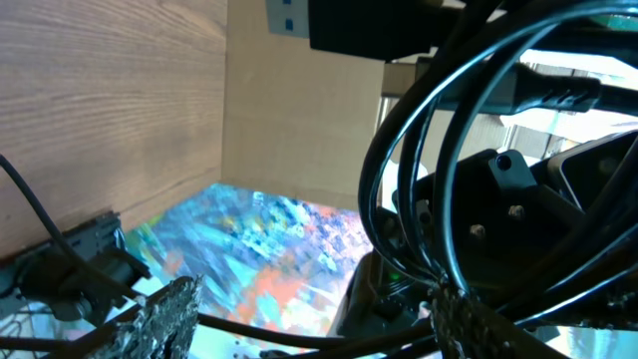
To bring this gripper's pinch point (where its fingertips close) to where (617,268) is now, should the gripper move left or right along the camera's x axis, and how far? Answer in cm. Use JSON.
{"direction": "right", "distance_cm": 9.1}

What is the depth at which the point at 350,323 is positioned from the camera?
283 millimetres

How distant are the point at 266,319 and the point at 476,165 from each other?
1.073 metres

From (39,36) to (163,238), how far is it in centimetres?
79.9

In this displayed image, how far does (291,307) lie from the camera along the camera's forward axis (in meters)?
1.064

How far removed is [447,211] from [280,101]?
801mm

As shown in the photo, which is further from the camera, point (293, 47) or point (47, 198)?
point (293, 47)

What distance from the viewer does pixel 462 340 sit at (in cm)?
8.2

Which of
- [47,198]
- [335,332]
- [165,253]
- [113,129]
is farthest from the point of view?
[165,253]

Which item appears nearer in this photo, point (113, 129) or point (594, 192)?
point (594, 192)

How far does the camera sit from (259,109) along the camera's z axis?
0.881 m

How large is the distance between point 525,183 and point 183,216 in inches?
41.22

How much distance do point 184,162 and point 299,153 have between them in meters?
0.295

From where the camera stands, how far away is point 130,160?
0.594 meters

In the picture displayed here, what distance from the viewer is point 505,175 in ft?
0.548

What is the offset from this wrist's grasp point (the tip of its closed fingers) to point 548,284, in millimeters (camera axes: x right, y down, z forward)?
(79, 2, 14)

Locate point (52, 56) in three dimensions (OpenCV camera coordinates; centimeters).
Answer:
(-35.7, -16.4, 42.7)

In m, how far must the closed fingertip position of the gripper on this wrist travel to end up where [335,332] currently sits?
0.251

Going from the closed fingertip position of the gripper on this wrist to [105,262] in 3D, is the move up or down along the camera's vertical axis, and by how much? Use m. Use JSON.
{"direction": "down", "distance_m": 0.069}

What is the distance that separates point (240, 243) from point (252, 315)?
267 mm

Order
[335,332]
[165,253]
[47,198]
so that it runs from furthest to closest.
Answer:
[165,253]
[47,198]
[335,332]

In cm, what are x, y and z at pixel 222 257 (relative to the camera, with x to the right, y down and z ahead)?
(-32.0, 25.6, 106.3)

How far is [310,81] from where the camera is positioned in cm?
83.6

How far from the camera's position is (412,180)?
109 millimetres

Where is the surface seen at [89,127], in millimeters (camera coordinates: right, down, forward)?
(-359, -82, 499)

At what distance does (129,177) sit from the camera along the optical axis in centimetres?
60.0

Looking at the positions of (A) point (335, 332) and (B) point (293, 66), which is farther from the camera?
(B) point (293, 66)
